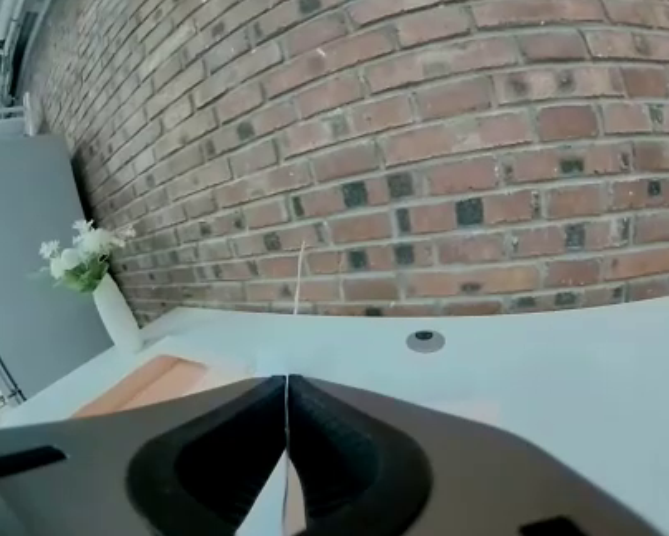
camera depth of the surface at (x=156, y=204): 594 millimetres
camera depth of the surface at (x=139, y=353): 479 millimetres
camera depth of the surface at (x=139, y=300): 829 millimetres
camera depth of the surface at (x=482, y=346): 351 millimetres
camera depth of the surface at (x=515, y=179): 343 millimetres
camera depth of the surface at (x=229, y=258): 577 millimetres
